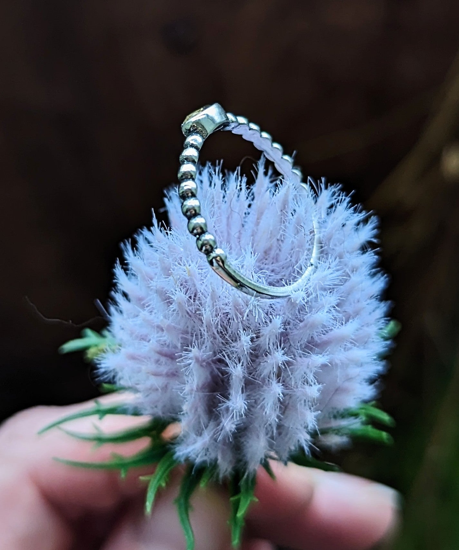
the fuzzy white flower at [241, 335] width estimate - 3 centimeters.
the silver ring at [192, 204] major axis length - 2 centimeters.
